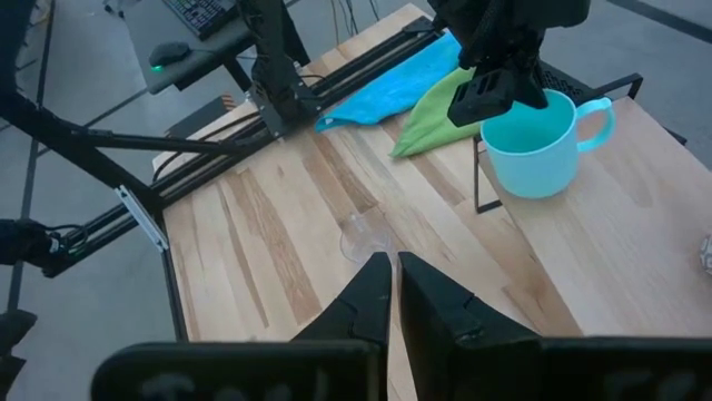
**Question:** I want to know how far the surface at <207, 104> is from the camera. Roughly is fine.
**Answer:** 256 centimeters

**Question:** How far off is the surface at <118, 179> from whoever took this picture? Roughly is fine.
**Answer:** 71 centimeters

**Question:** From where the camera sits, does the surface at <554, 212> lie nearer than the surface at <47, 192>?
**Answer:** yes

